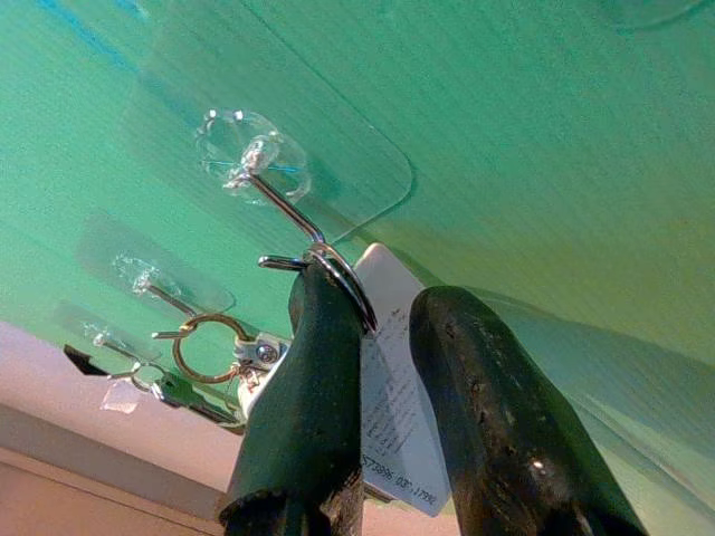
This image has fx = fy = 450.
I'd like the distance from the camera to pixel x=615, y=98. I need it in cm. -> 7.0 cm
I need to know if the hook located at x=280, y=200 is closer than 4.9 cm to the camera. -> No
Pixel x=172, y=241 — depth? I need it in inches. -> 5.7 in
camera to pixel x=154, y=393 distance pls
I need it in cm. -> 25.4 cm
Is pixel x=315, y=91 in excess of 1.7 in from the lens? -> Yes
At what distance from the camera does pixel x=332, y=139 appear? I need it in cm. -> 9.3 cm
